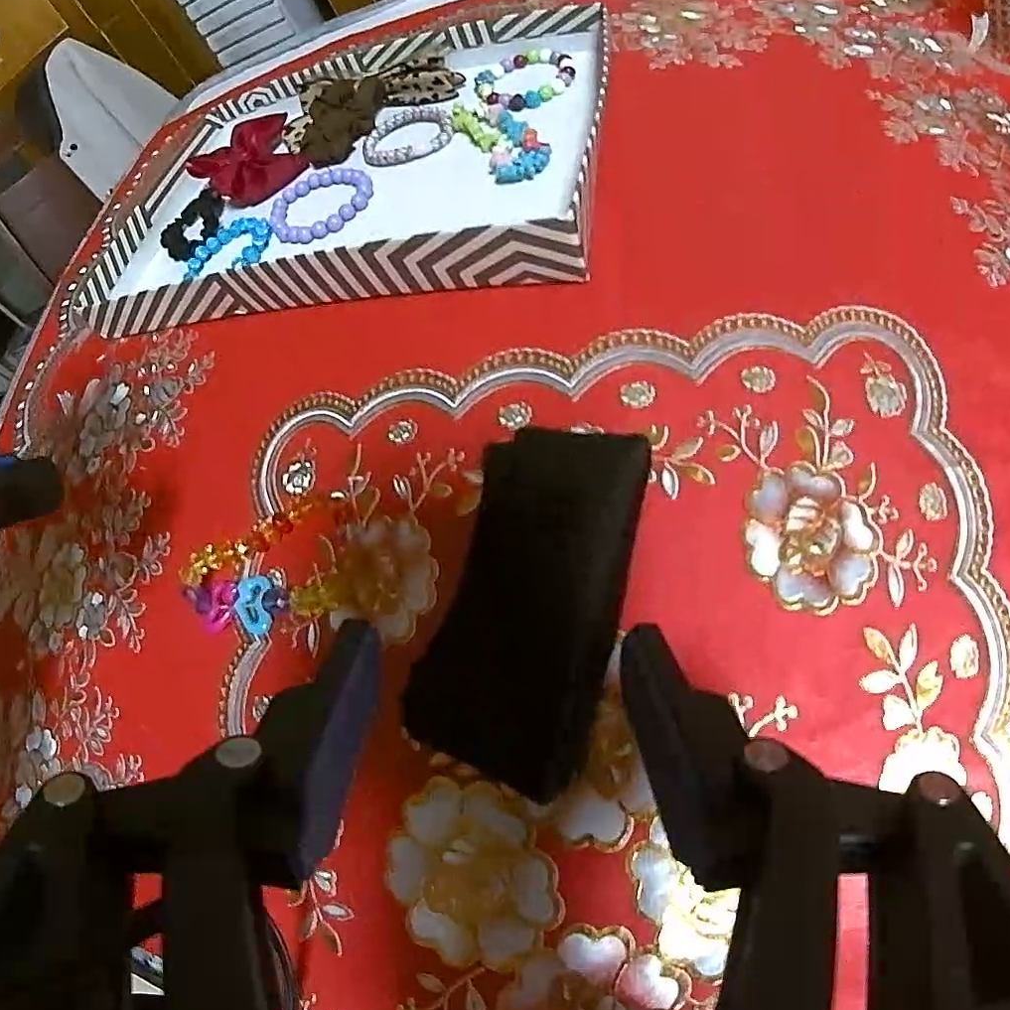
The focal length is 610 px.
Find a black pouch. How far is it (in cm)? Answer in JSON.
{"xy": [507, 685], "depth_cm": 15.6}
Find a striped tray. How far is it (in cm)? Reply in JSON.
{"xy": [540, 250], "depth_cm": 22.4}
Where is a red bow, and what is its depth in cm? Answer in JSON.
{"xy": [242, 170], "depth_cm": 35.2}
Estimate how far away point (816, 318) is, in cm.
20.2
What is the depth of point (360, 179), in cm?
31.1
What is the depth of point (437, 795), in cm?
17.2
